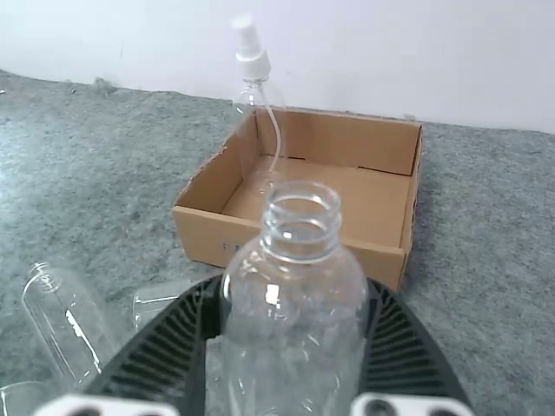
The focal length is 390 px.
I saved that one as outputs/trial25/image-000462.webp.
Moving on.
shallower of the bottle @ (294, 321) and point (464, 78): The bottle @ (294, 321).
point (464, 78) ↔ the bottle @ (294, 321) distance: 38.4 cm.
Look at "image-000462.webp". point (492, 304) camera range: 27.0 cm.
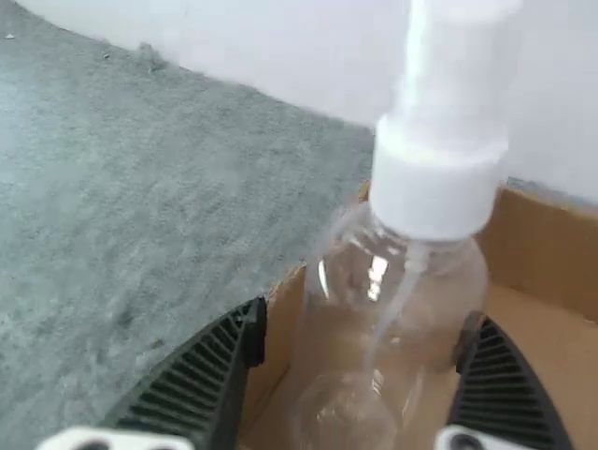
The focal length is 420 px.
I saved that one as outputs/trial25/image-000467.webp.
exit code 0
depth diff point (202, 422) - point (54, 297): -11.5 cm.
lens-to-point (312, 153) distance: 30.4 cm.
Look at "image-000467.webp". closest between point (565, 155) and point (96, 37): Point (565, 155).
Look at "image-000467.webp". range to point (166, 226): 23.7 cm.
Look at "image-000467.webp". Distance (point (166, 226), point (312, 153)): 11.9 cm.
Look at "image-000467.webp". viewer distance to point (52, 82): 35.5 cm.
